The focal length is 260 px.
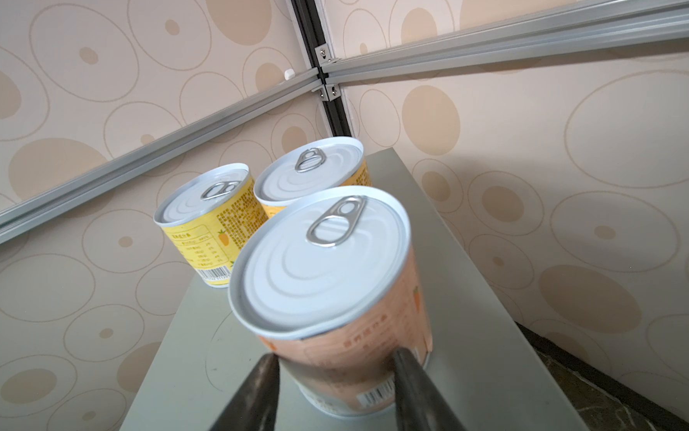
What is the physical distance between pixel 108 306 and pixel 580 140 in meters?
0.692

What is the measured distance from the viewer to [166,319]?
487mm

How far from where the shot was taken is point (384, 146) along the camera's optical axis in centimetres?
52.2

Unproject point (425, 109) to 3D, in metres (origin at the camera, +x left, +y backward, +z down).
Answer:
(-0.123, -0.402, -0.151)

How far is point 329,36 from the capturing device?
471 mm

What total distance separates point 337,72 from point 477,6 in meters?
0.251

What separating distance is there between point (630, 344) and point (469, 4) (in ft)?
1.461

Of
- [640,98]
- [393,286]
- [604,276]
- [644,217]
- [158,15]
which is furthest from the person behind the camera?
[158,15]

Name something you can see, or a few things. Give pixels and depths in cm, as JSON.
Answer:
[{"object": "peach can", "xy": [327, 275], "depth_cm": 9.3}]

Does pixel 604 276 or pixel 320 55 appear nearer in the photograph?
pixel 604 276

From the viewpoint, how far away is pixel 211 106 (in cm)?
43.0

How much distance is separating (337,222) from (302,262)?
23 mm

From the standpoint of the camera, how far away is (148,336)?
476 millimetres

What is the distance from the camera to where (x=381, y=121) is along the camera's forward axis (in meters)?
0.491

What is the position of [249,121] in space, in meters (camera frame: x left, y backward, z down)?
(0.176, -0.472, -0.162)

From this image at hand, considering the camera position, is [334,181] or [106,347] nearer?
[334,181]

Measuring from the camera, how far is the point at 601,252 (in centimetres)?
32.3

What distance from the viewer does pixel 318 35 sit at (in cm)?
46.9
